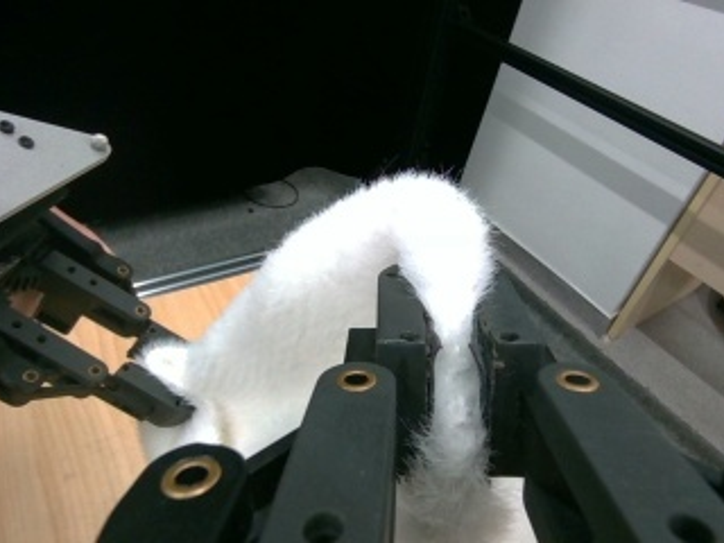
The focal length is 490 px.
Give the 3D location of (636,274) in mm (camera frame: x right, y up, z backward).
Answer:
(774, -9, -1324)

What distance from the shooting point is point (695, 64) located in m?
1.05

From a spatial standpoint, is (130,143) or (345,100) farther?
(345,100)

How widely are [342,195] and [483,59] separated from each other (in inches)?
30.72

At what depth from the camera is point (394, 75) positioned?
5.470 ft

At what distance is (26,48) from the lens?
1.16m

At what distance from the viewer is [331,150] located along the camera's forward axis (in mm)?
1820

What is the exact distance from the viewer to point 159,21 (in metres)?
1.25

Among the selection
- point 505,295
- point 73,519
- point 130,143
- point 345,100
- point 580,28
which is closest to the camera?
point 505,295

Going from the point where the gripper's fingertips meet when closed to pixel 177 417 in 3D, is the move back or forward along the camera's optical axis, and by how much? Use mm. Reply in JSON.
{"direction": "forward", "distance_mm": 112}

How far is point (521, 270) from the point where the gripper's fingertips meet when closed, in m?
1.62

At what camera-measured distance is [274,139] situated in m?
1.67

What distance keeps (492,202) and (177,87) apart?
1.05 m

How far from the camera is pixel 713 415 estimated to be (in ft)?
4.17

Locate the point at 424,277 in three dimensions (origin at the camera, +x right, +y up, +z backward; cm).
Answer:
(1.3, -0.1, -10.3)

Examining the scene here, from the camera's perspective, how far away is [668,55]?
1.09m

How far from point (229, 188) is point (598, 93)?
1.20 m

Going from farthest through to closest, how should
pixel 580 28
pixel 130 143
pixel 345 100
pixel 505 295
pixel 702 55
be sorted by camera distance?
pixel 345 100
pixel 130 143
pixel 580 28
pixel 702 55
pixel 505 295

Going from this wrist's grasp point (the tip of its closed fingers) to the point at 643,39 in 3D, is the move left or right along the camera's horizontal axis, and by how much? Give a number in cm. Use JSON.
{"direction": "right", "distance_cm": 65.9}

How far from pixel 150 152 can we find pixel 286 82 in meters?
0.46

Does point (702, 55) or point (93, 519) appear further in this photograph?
point (702, 55)

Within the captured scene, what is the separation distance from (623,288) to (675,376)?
0.30 m

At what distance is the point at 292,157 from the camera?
175.3cm

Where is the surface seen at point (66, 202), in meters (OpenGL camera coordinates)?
(-0.837, 0.197, -1.453)

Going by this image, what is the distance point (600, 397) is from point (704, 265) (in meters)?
1.40

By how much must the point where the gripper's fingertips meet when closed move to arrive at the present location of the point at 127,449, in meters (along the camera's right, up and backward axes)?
(-0.198, -0.130, -0.282)

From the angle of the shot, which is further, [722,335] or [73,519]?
[722,335]
